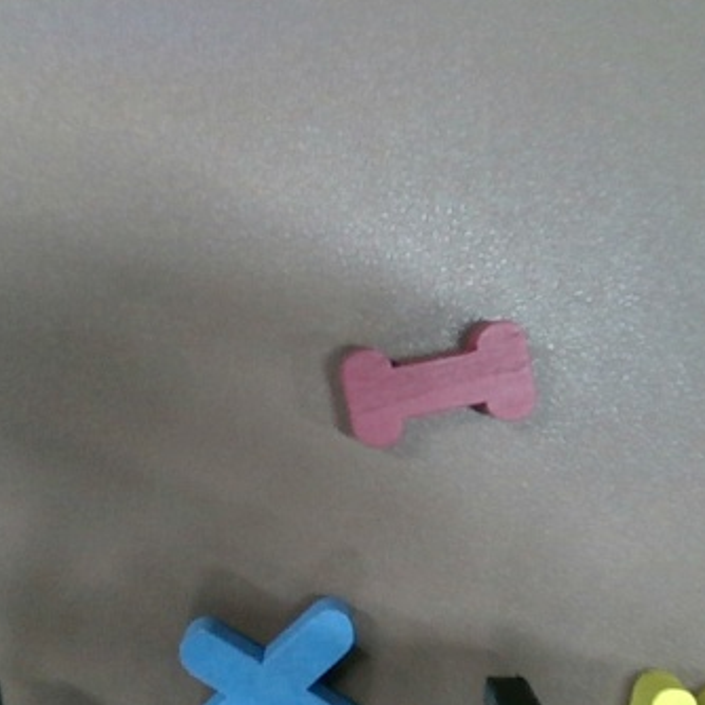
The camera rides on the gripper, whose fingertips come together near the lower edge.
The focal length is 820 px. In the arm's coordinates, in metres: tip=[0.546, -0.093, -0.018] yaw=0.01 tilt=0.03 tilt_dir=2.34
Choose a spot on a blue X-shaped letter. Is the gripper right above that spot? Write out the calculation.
Blue X-shaped letter: pixel (264, 687)
Spot straight below the gripper: (246, 691)
Error right in the image ~ 0.004 m
Error up in the image ~ 0.010 m
Image right, in the arm's axes = (cos(yaw), sin(yaw)) = (cos(0.01), sin(0.01)) = (1.000, 0.010)
Image up, in the arm's axes = (-sin(yaw), cos(yaw)) = (-0.010, 1.000)
Move = error right * image right + error up * image up = 0.004 * (1.000, 0.010) + 0.010 * (-0.010, 1.000) = (0.004, 0.010) m
New position = tip + move = (0.546, -0.093) + (0.004, 0.010) = (0.550, -0.083) m
Distance to move = sqrt(0.004**2 + 0.010**2) = 0.011 m
Lined up (within 0.02 m)? 0.011 < 0.02, so yes
